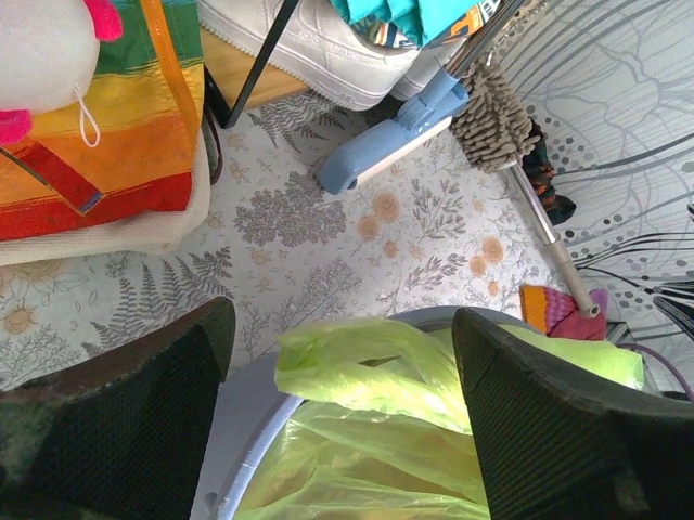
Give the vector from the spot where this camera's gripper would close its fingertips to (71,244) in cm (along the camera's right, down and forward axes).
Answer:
(-22.1, -3.4, 18.7)

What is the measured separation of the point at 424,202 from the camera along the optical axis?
567mm

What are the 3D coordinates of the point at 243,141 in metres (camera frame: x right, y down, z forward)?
(-0.114, -0.138, 0.462)

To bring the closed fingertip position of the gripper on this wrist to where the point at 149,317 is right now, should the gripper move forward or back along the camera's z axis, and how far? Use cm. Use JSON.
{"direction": "forward", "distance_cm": 23.9}

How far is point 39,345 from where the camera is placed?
0.35 m

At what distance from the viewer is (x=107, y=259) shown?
1.249 ft

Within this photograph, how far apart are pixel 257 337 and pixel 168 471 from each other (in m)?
0.34

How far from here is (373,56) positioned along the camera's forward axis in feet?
1.36

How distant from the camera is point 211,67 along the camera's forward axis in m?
0.42

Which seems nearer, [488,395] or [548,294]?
[488,395]

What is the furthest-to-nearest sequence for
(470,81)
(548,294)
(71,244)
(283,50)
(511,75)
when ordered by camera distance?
(511,75)
(548,294)
(470,81)
(283,50)
(71,244)

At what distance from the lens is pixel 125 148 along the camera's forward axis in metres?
0.35

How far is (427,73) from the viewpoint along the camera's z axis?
1.572 ft

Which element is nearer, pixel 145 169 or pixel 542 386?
pixel 542 386

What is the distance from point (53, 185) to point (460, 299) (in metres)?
0.46

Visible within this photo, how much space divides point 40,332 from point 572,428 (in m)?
0.41

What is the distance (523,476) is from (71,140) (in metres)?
0.39

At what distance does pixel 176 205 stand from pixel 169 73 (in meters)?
0.13

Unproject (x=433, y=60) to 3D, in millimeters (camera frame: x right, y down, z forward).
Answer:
(95, -228, 460)

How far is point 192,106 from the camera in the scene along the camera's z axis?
394 mm

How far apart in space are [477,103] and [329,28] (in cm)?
27.1

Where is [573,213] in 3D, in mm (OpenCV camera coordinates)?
(391, -91, 721)

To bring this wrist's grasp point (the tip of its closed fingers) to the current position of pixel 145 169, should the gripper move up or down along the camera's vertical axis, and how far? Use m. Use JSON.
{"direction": "up", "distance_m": 0.098}

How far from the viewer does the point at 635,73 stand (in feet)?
1.85

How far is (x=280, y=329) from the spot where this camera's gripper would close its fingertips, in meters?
0.31

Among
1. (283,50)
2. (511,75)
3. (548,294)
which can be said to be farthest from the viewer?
(511,75)

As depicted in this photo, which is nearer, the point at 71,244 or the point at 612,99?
the point at 71,244
